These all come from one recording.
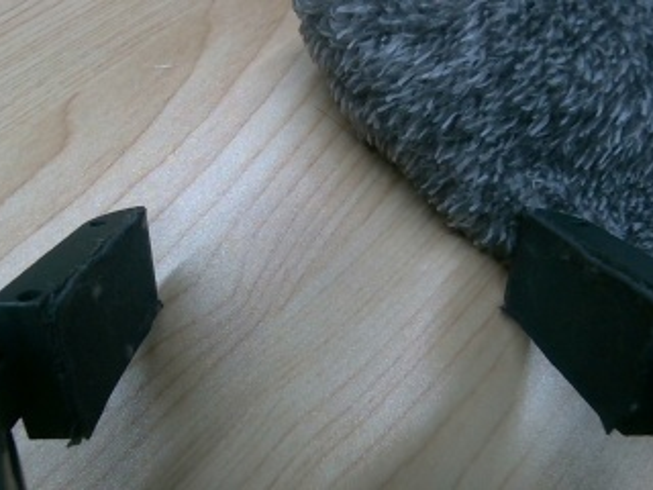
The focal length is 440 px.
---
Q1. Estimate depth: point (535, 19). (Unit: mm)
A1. Point (535, 19) lies at roughly 91 millimeters from the camera.

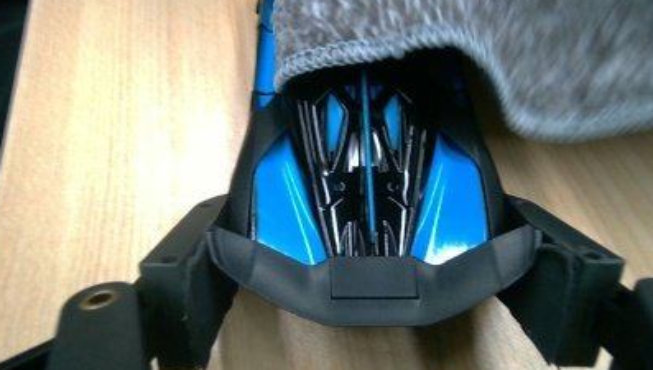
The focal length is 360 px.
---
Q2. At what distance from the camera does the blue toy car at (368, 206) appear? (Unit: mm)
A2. The blue toy car at (368, 206) is at a depth of 79 millimeters.

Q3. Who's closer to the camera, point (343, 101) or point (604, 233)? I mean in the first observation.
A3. For point (343, 101) versus point (604, 233), closer to the camera is point (604, 233).

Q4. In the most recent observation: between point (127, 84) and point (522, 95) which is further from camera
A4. Of the two, point (127, 84) and point (522, 95), the farther is point (127, 84).

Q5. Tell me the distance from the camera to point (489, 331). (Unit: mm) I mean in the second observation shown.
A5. The distance between the camera and point (489, 331) comes out to 97 millimeters.

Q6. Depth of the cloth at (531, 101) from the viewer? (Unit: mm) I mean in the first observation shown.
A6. The estimated depth of the cloth at (531, 101) from the camera is 93 millimeters.

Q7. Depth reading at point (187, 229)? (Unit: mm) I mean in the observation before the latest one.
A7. The camera depth at point (187, 229) is 107 millimeters.

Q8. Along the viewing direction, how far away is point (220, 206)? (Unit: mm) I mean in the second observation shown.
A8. The estimated depth of point (220, 206) from the camera is 82 millimeters.

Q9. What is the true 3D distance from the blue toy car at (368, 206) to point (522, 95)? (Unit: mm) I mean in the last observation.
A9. The estimated distance from point (522, 95) to the blue toy car at (368, 206) is 57 millimeters.

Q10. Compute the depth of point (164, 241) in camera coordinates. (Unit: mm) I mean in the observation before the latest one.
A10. The estimated depth of point (164, 241) from the camera is 106 millimeters.

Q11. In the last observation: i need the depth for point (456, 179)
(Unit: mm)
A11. The depth of point (456, 179) is 82 millimeters.

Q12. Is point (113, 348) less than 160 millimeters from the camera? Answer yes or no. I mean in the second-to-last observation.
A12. Yes.

